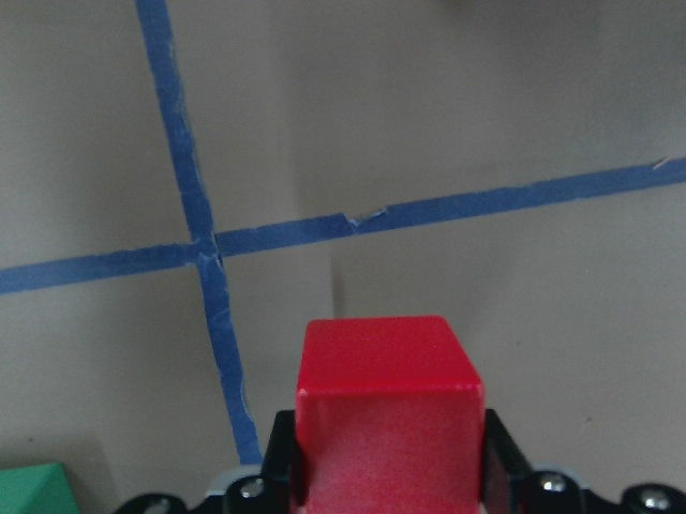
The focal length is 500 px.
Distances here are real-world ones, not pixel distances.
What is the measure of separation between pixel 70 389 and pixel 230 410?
0.213 ft

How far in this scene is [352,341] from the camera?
0.549 ft

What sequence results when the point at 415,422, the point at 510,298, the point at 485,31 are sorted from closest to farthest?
the point at 415,422, the point at 485,31, the point at 510,298

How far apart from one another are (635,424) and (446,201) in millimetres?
143

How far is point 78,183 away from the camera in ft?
0.589

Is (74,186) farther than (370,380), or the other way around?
(74,186)

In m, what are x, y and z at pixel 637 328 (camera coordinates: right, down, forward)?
(0.126, 0.030, 0.215)

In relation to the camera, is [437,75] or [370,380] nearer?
[370,380]

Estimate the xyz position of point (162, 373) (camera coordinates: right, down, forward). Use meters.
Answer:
(-0.075, 0.047, 0.203)

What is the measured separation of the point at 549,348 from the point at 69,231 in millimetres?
199

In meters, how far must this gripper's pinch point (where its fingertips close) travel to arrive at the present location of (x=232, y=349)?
0.075

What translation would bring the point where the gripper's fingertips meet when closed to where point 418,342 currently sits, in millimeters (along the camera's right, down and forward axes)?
(12, -29, 9)

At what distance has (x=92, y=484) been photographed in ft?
0.707

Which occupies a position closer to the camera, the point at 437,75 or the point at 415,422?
the point at 415,422

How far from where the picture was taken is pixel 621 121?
0.189 m

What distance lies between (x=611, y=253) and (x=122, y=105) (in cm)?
19.7

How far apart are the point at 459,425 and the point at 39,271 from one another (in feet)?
0.528

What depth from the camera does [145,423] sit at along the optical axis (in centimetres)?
20.9

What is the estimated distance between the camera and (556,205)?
0.197 metres

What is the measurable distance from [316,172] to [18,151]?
10.5 centimetres

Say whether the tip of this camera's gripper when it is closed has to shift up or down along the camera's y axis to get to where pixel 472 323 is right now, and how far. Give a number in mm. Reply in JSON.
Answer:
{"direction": "up", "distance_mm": 30}

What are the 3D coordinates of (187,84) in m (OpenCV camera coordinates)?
(-0.055, -0.061, 0.173)

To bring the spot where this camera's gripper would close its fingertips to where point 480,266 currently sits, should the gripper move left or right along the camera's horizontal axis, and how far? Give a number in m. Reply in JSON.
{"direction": "right", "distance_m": 0.042}

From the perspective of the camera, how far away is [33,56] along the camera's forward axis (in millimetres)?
167

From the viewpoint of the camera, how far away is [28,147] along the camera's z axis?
0.175 m

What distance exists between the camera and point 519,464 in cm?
12.1

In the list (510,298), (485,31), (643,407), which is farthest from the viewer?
(643,407)
